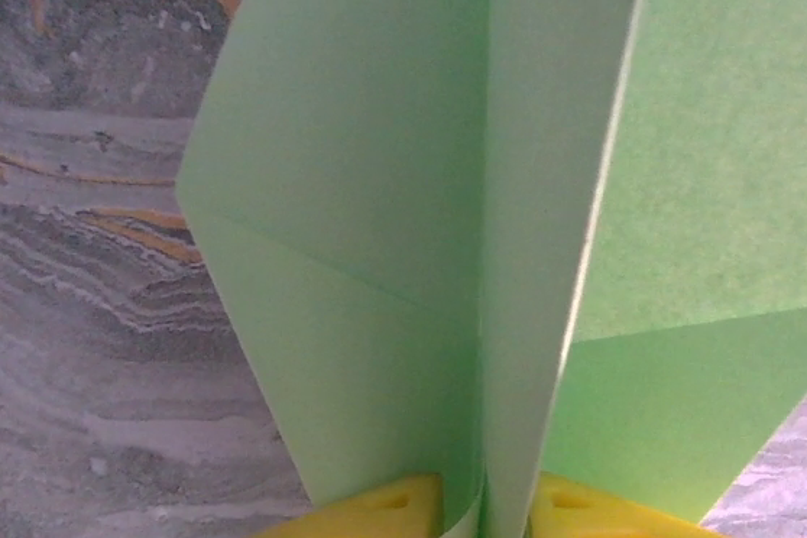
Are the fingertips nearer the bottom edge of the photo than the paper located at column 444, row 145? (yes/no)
Yes.

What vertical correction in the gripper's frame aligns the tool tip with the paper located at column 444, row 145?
5.6 centimetres up.

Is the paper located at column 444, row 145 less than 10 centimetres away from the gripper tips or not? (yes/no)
Yes.

